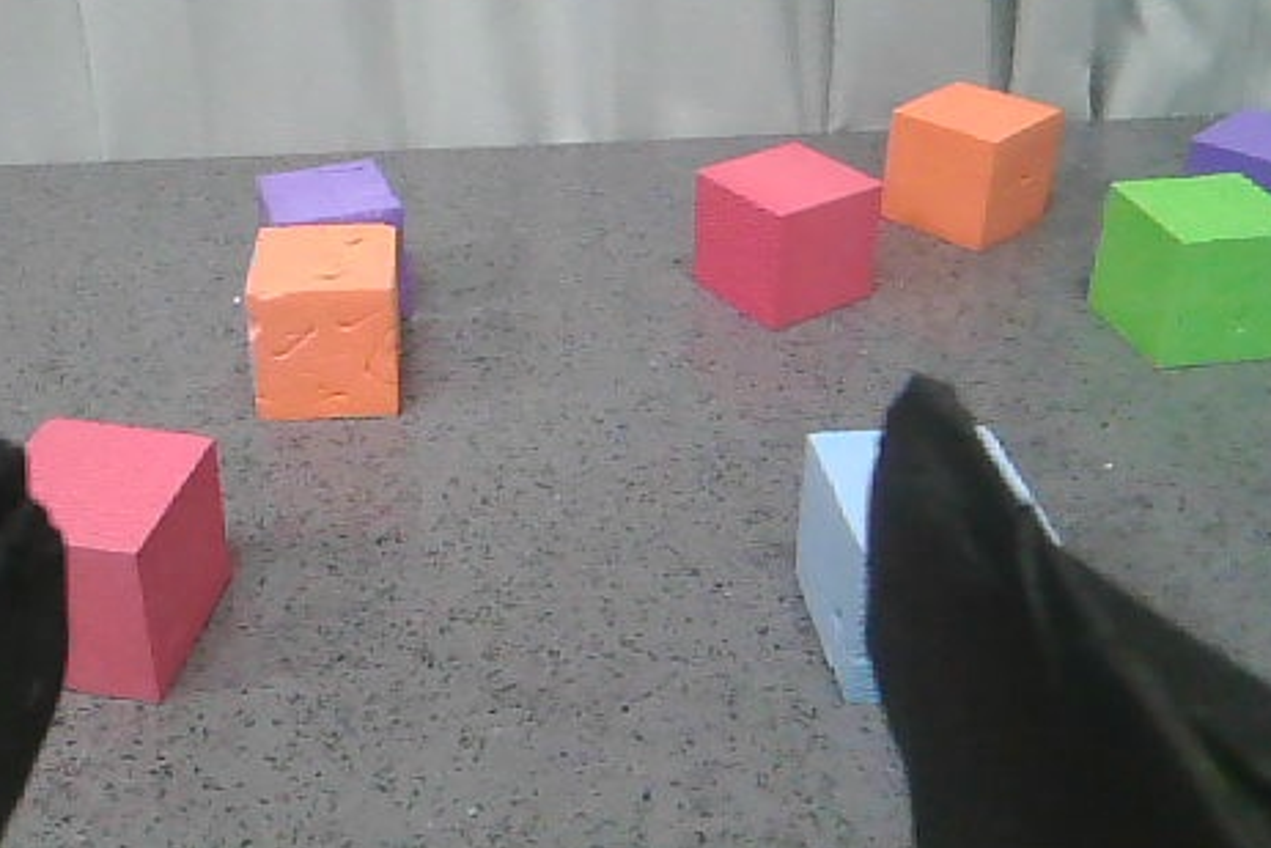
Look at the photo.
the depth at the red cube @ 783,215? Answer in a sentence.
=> Looking through the camera, the red cube @ 783,215 is about 594 mm away.
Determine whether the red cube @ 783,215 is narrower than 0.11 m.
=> yes
